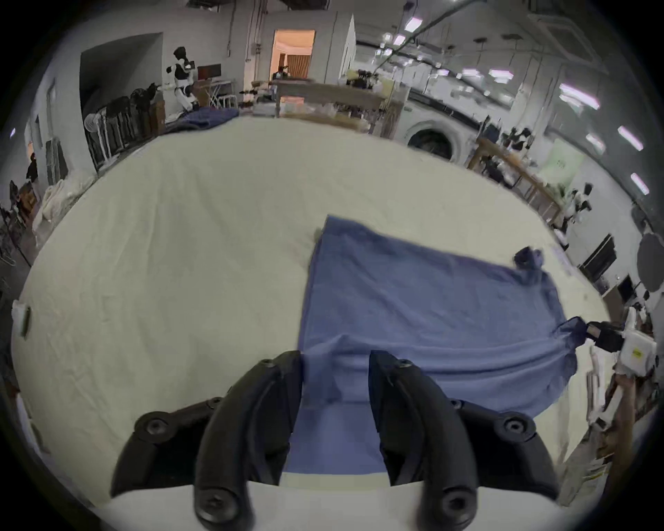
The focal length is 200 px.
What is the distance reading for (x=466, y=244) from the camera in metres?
0.33

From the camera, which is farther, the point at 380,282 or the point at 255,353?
the point at 380,282

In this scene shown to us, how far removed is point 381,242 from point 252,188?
0.751 feet

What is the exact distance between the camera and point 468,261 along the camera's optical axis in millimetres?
288

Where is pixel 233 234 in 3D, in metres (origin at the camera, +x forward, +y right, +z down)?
(0.233, -0.127, -0.041)

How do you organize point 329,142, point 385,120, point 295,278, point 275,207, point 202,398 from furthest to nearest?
1. point 385,120
2. point 329,142
3. point 275,207
4. point 295,278
5. point 202,398

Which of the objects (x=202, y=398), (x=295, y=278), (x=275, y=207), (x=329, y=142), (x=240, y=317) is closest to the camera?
(x=202, y=398)

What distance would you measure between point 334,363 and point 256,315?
0.09 meters

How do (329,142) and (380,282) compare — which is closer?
(380,282)

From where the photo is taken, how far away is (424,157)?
650mm

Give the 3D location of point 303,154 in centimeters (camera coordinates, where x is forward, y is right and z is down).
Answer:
(42.3, -7.0, -26.9)

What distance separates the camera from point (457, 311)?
23.2cm

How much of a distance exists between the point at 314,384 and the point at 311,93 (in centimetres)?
151.9

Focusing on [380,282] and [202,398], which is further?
[380,282]

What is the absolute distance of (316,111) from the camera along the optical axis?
1379 mm

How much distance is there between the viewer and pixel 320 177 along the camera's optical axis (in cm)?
36.1

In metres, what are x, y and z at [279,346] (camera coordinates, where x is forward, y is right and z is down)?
(0.167, -0.048, 0.074)

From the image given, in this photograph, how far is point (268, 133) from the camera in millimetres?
499

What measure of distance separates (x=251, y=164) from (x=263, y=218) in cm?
18.6

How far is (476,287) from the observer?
0.863ft

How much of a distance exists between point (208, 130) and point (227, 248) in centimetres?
58.2

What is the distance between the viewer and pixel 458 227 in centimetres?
36.4

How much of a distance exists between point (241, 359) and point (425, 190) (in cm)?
50.7
